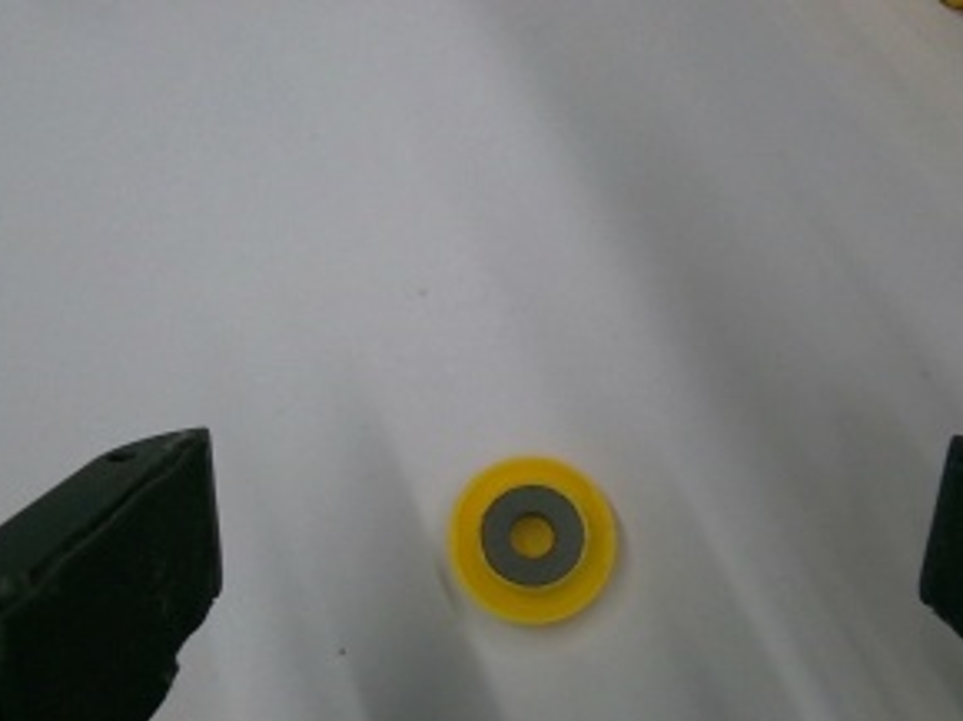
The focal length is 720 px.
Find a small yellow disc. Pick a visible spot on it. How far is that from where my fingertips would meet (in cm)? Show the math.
Where the fingertips would meet: pixel (554, 440), depth ≈ 11.2 cm
Small yellow disc: pixel (539, 606), depth ≈ 12.3 cm
Forward = object depth - fingertip depth = 12.3 - 11.2 = 1.1 cm
Right of the fingertips ≈ -0.2 cm
Down from the fingertips ≈ 2.9 cm
Straight-line distance = √(forward² + right² + down²) = √(1.1² + (-0.2)² + 2.9²) = 3.1 cm
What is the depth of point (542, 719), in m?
0.121
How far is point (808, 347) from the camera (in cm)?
14.8
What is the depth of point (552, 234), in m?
0.159
